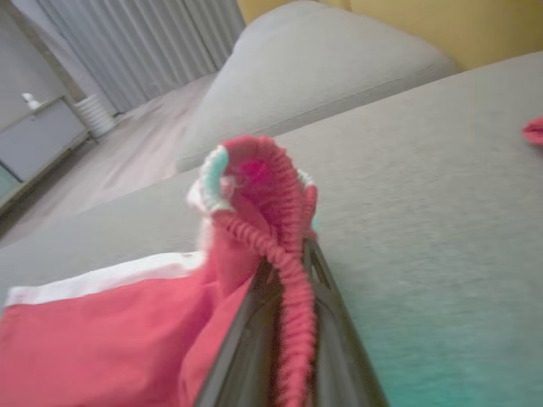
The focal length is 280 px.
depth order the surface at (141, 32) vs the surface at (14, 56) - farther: the surface at (141, 32)
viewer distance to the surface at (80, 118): 2.74 metres
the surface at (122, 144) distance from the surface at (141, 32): 1.65 metres
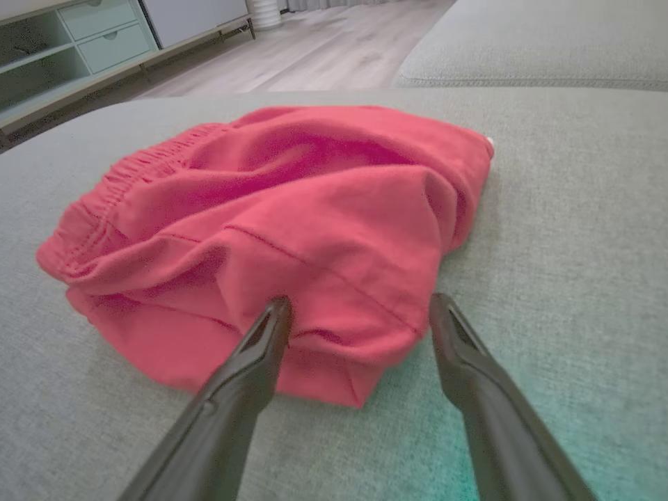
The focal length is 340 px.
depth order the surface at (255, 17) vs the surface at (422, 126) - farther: the surface at (255, 17)
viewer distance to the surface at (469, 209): 0.14 metres
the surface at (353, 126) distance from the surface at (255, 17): 3.37 metres
